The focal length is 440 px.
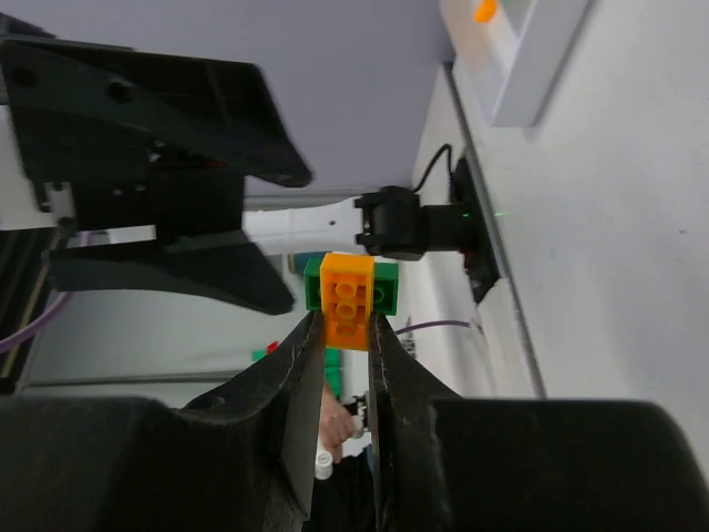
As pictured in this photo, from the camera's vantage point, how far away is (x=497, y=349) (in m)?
0.502

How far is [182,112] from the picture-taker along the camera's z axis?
0.568 ft

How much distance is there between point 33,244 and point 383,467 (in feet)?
11.754

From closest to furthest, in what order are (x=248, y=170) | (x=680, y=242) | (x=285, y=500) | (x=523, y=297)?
(x=285, y=500)
(x=248, y=170)
(x=680, y=242)
(x=523, y=297)

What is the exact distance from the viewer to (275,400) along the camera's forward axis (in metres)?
0.073

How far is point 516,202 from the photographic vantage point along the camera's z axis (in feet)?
1.509

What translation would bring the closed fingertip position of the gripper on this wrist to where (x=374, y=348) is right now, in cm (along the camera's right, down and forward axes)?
(0.8, 0.2, -4.4)

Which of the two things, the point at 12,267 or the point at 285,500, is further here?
the point at 12,267

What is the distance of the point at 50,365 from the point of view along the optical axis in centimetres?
290.5

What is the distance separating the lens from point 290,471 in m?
0.073

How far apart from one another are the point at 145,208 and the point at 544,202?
0.333 metres

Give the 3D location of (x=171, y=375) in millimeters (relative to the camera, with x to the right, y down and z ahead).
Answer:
(-1284, 747, 2894)

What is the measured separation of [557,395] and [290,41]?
60.4cm

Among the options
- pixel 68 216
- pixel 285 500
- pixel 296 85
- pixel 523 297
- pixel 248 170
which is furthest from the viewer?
pixel 296 85

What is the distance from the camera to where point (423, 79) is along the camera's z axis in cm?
72.8

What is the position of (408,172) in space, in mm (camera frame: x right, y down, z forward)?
(95, -192, 920)

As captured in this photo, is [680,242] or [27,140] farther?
[680,242]

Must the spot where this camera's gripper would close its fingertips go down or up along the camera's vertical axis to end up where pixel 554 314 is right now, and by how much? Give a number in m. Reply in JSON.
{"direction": "down", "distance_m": 0.027}

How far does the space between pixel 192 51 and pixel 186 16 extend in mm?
54

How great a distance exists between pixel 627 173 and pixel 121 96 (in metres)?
0.299

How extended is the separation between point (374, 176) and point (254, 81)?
0.737 m

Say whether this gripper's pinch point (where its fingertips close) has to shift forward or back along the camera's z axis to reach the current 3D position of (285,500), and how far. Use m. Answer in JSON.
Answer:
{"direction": "back", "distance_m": 0.079}

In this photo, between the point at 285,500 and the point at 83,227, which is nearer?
the point at 285,500

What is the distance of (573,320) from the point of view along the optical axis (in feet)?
1.179

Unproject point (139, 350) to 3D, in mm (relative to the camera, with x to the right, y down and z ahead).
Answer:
(-1542, 601, 2974)

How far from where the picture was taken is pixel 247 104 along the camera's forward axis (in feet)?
0.648

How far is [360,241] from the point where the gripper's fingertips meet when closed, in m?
0.387
